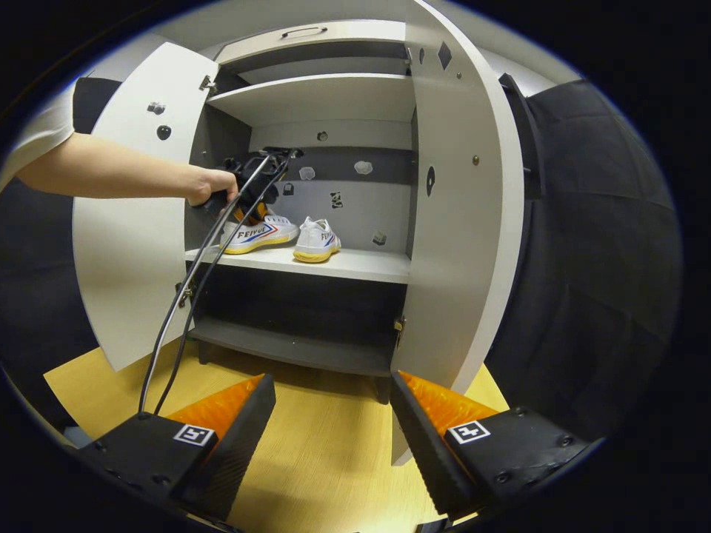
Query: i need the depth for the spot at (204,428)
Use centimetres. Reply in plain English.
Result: Estimated at 6.2 cm.
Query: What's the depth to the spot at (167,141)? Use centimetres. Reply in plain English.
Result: Maybe 28.5 cm.
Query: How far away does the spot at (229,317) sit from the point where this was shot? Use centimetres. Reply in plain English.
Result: Close to 53.1 cm.
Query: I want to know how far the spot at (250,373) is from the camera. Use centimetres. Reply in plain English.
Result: It's roughly 48.3 cm from the lens.
